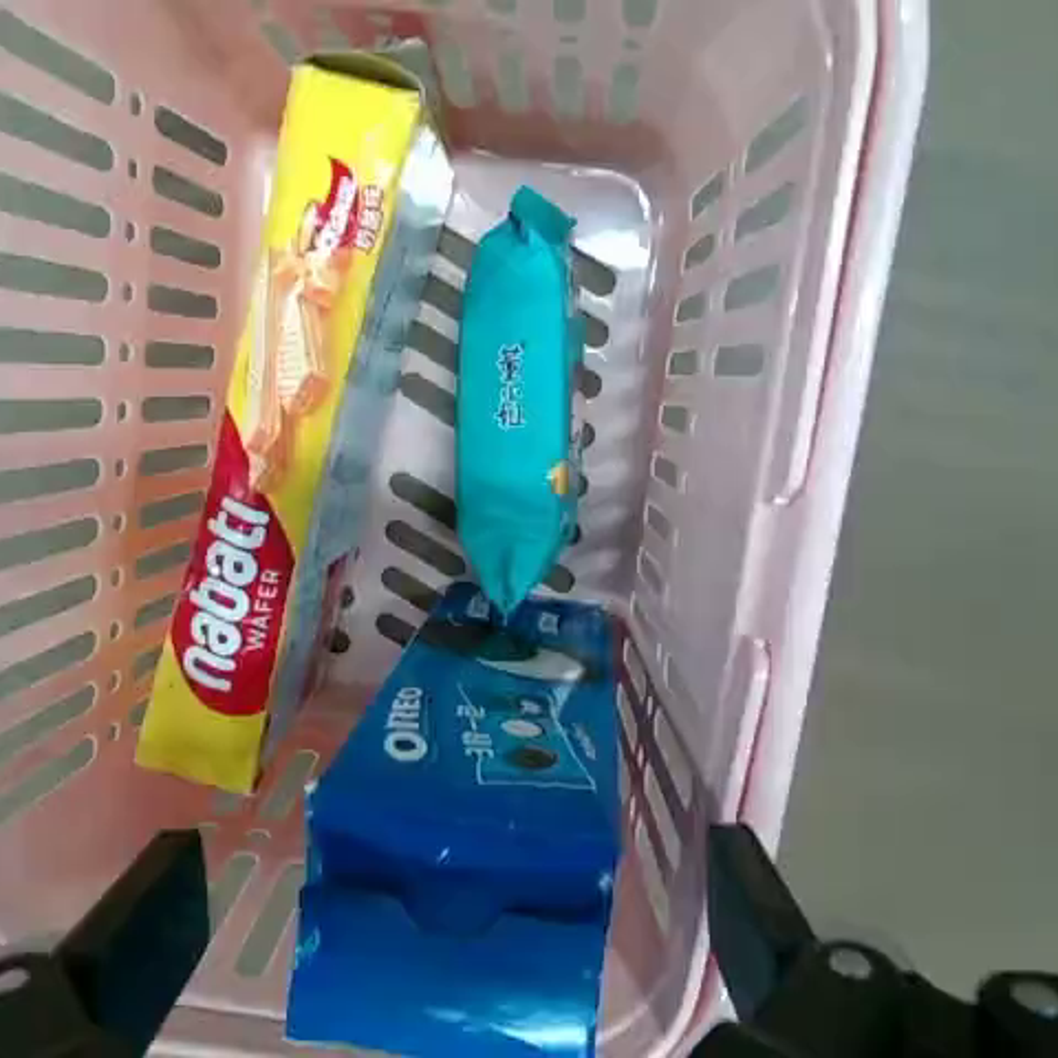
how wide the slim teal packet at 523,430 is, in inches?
approx. 1.4in
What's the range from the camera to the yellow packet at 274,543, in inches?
approx. 8.9in
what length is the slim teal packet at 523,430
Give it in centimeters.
approx. 13.1cm
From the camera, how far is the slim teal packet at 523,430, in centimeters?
approx. 26.8cm
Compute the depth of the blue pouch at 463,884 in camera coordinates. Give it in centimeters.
approx. 15.6cm
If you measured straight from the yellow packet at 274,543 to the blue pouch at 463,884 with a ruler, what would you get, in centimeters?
approx. 10.9cm
